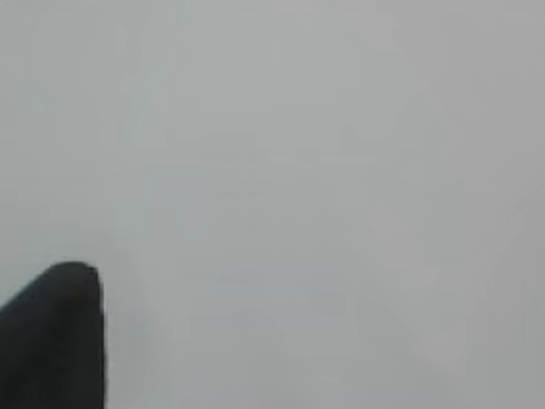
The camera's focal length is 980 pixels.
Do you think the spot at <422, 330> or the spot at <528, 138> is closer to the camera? spot at <422, 330>
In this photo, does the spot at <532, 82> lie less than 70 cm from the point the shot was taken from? yep
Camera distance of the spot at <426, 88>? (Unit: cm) 37
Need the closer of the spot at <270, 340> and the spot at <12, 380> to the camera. spot at <12, 380>
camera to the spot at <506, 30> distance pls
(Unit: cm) 40
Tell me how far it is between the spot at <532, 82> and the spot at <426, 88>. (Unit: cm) 4
